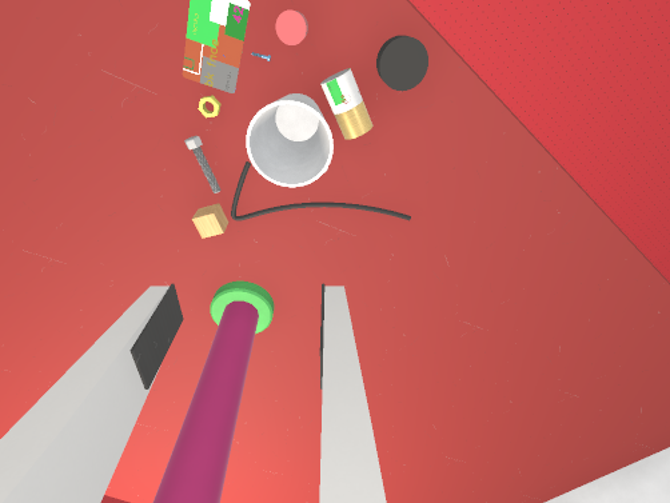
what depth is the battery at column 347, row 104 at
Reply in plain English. 36.7 centimetres from the camera.
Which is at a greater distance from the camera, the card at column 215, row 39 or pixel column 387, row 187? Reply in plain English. The farther one is pixel column 387, row 187.
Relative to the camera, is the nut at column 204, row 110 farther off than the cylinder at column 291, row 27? Yes
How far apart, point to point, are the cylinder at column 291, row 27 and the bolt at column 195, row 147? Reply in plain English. About 16.4 centimetres, straight-line.
